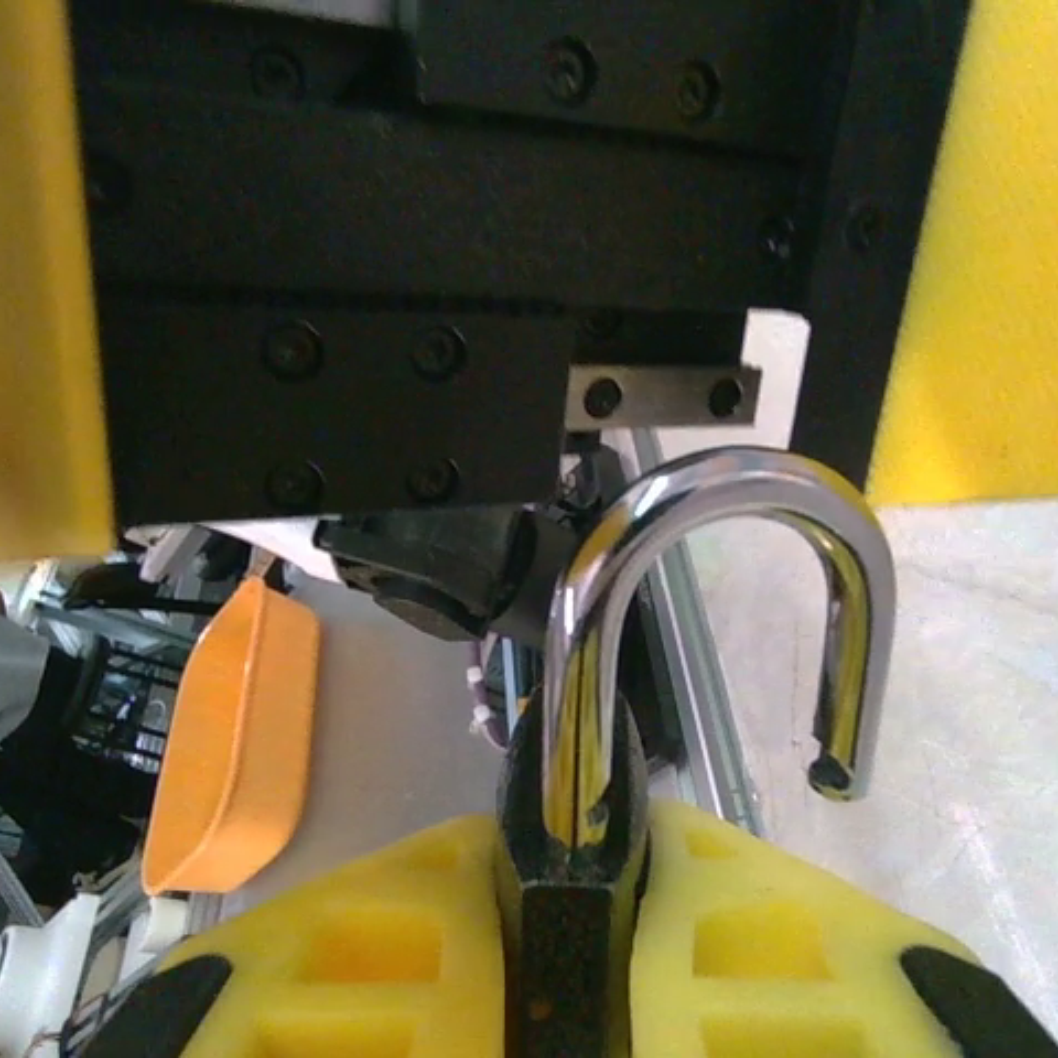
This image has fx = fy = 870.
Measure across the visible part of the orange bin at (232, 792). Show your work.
Actual span ≈ 23.1 cm
Edges: (210, 891), (274, 591)
Span in pixels = √((274 − 210)² + (891 − 591)²) = 307 px
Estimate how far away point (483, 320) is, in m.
0.098
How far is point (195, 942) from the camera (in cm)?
6.5
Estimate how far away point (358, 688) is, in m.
0.652
